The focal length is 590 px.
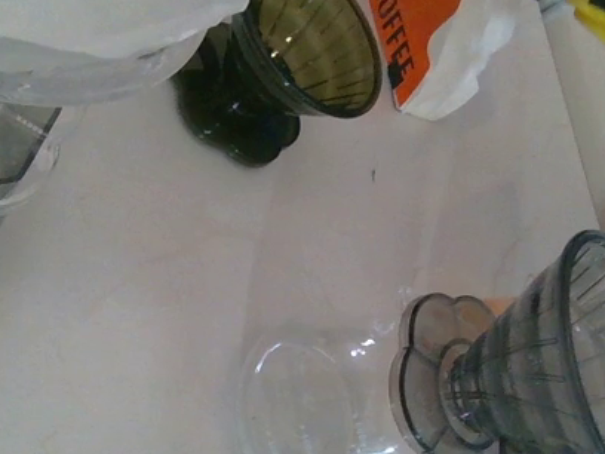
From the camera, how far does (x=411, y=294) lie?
0.446 metres

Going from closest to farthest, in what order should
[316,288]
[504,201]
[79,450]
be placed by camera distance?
[79,450]
[316,288]
[504,201]

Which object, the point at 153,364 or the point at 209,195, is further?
the point at 209,195

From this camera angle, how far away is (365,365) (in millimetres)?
387

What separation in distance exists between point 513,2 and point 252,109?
0.846 feet

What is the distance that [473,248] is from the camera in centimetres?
53.0

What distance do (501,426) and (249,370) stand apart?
0.492 ft

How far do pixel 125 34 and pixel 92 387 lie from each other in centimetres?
20.1

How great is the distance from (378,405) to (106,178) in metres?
0.225

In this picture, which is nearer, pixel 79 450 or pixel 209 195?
pixel 79 450

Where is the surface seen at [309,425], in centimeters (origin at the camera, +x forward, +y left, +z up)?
(33.8, -0.4, -11.8)

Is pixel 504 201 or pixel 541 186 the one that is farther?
pixel 541 186

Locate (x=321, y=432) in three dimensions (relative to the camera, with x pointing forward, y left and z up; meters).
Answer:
(0.342, -0.011, -0.124)

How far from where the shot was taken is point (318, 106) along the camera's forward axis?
31.0 centimetres

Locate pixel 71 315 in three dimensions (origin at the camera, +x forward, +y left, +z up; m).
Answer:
(0.266, 0.107, -0.041)

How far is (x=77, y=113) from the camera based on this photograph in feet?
0.993

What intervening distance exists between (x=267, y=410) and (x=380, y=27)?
36.0 cm

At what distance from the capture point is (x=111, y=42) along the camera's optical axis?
10.2cm

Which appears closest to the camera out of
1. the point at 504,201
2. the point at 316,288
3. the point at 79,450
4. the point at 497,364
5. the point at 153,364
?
the point at 497,364

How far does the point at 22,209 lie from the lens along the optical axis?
269mm

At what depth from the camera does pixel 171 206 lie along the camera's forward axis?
0.325 metres

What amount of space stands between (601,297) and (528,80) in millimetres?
569

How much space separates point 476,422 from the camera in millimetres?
236
